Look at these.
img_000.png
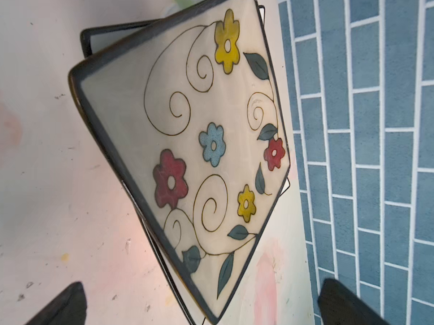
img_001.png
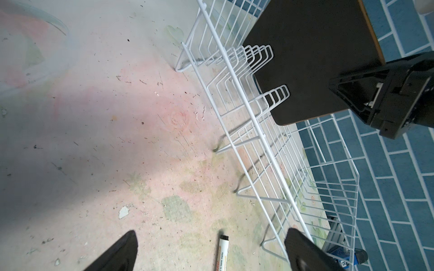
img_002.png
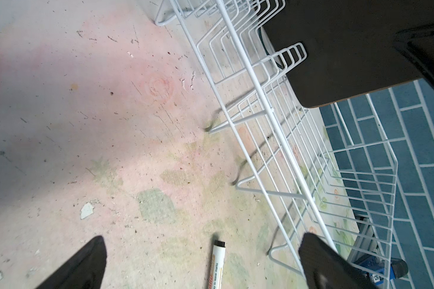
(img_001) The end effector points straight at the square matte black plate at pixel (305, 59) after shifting 16 centimetres to the right and 10 centimetres up.
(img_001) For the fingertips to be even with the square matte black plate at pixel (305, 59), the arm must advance 22 centimetres.
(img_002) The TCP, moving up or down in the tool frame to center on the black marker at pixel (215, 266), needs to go 14 centimetres down.
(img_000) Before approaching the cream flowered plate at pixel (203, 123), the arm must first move 0 centimetres to the right and 2 centimetres up.
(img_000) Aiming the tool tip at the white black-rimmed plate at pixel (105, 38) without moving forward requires 5 centimetres to the left and 8 centimetres up.
